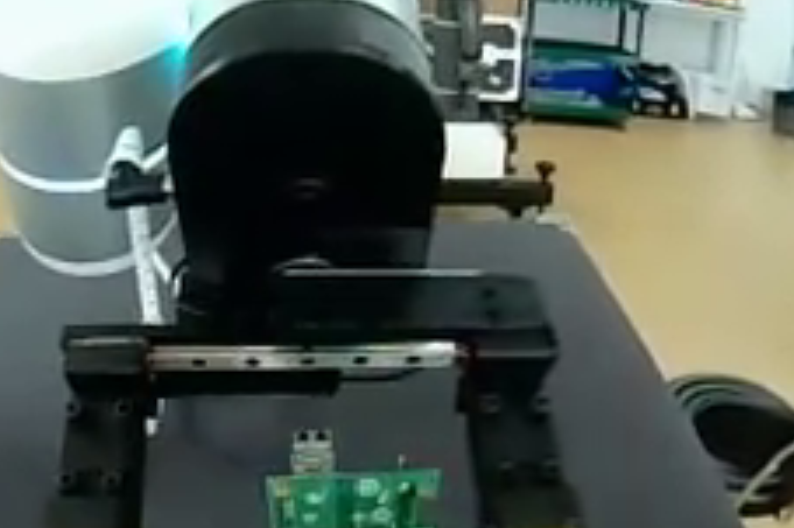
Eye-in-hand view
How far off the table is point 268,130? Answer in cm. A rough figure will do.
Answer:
29 cm.
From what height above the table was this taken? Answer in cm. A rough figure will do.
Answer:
33 cm.
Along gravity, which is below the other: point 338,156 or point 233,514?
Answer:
Point 233,514.
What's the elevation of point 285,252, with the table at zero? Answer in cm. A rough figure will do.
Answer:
25 cm.
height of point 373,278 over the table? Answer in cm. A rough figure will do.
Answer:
25 cm.
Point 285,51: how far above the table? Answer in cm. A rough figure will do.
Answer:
31 cm.
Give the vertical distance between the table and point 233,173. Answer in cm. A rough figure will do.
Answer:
28 cm.
